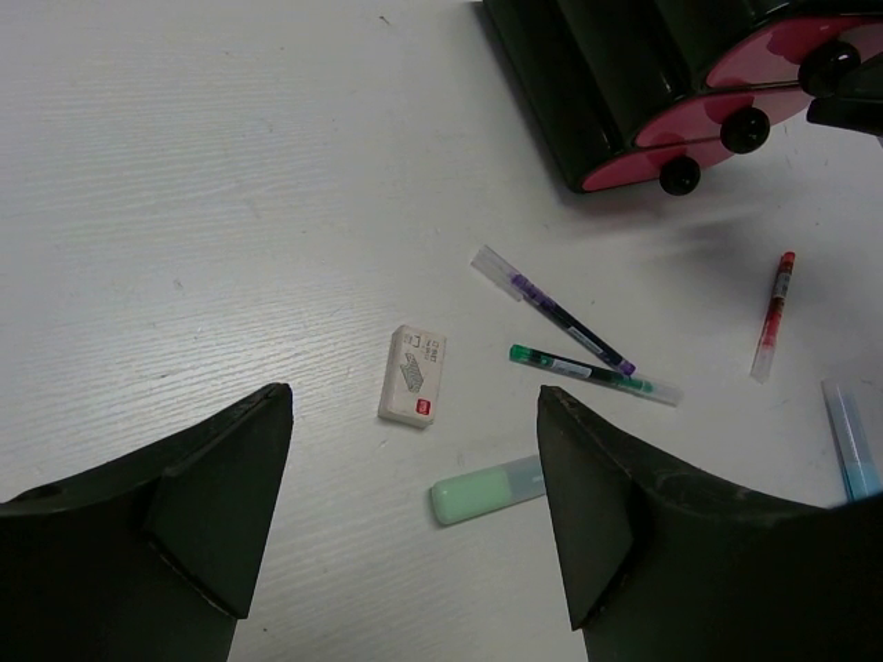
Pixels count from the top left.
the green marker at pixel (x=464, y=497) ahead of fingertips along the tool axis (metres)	0.04
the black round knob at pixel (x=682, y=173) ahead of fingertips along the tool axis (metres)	0.28
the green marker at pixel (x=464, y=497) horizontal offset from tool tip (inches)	1 right
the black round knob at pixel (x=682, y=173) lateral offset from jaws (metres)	0.20 right
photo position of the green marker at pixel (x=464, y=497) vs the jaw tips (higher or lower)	lower
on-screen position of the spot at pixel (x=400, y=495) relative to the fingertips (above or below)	below
